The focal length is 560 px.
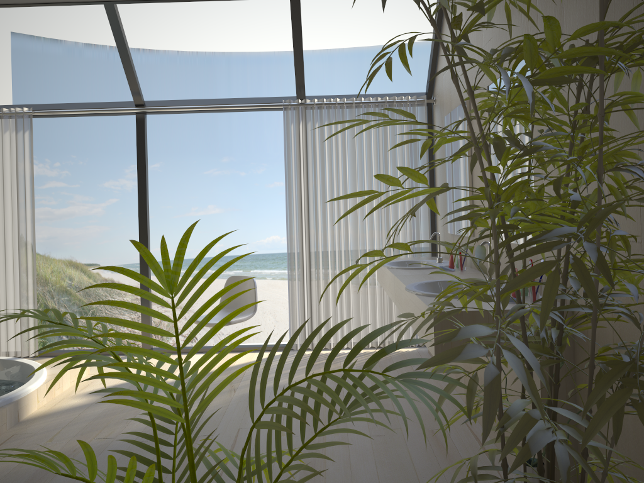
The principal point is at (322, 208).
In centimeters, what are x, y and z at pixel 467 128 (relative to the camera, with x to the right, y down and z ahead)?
(92, -50, 352)

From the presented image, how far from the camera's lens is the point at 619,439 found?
1.80 metres

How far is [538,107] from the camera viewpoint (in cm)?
110

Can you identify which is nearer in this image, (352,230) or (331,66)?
(352,230)

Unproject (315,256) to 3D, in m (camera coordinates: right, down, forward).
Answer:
(-0.06, 0.41, 4.66)

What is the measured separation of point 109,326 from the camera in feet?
45.9

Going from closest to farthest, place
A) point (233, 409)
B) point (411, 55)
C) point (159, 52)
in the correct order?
1. point (411, 55)
2. point (233, 409)
3. point (159, 52)

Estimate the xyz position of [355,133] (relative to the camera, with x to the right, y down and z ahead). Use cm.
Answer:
(28, -62, 462)

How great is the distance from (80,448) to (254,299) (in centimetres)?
172

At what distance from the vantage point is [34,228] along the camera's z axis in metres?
4.65

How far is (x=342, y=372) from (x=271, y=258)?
1108 cm

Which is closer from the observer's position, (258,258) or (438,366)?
(438,366)

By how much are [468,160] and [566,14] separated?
4.85 feet

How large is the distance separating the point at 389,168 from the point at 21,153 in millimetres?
3077

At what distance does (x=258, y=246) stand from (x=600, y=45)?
569 inches

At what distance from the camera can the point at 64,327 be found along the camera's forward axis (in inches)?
38.7

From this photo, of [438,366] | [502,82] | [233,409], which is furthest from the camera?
[233,409]

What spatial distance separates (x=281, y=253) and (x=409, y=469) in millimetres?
12596

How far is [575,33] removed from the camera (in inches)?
27.9

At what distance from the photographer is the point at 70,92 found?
13.6 meters

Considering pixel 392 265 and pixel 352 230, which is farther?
pixel 352 230

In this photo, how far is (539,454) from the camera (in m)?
1.04

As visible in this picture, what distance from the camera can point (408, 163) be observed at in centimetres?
461
